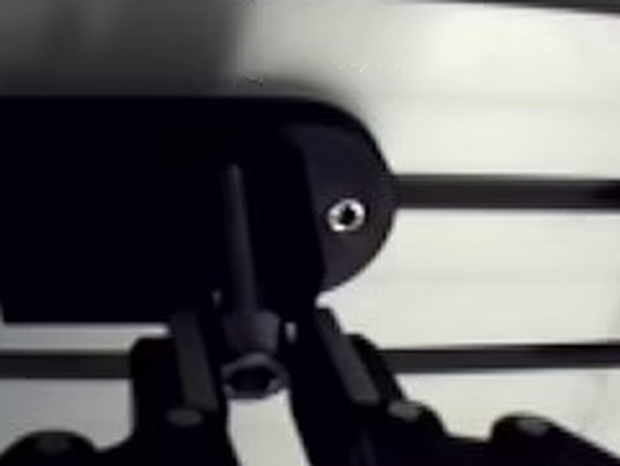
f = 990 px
- From where this photo was taken, how far away is the black oval holder located at (99, 222)?
- 19 centimeters.
- Distance of the small screw located at (348, 217) from the lens?
- 21 centimeters.
- Which object lies further away from the lens, the point at (433, 382) or the dark bolt located at (240, 261)?
- The point at (433, 382).
- Tell me how far into the scene the point at (11, 387) sits, measured from the camera.
- 23 centimeters.
- Which is the far one, the point at (515, 408) or the point at (397, 245)?
- The point at (515, 408).
- Please report the distance between the lens and the point at (6, 436).
- 24 centimeters.
- checking depth order, the point at (163, 21) or the point at (572, 227) nearer the camera?
- The point at (163, 21).
- Distance from the dark bolt located at (240, 261) to the small screw located at (348, 217)?
- 4 centimeters.
